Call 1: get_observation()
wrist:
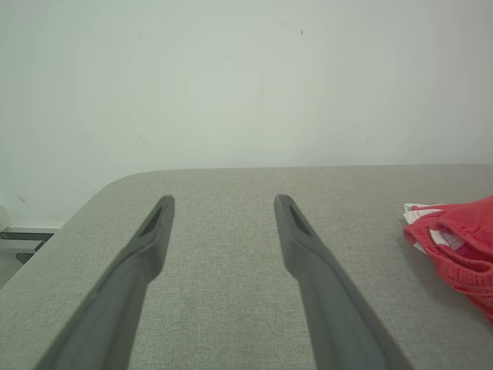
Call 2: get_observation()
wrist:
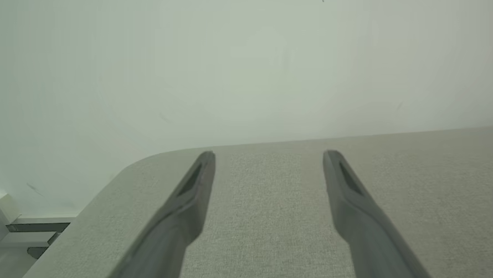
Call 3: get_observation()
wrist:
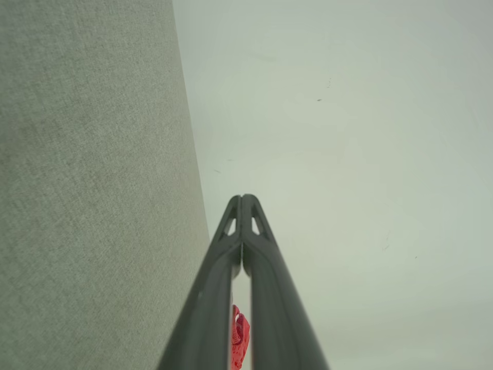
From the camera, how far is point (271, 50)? Close to 17.7 in.
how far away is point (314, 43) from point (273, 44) Straight line: 2.8 in.
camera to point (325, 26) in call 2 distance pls 23.1 in, roughly.
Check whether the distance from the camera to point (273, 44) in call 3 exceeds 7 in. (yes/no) Yes
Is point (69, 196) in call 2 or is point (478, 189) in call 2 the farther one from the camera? The more distant is point (69, 196) in call 2.
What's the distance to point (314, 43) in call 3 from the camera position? That's 17.4 in.
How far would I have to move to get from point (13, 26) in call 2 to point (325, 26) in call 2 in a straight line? Approximately 28.6 in.
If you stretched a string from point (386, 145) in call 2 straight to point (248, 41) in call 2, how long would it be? Around 14.6 in, point to point.
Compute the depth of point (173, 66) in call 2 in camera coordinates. That's 25.8 in.
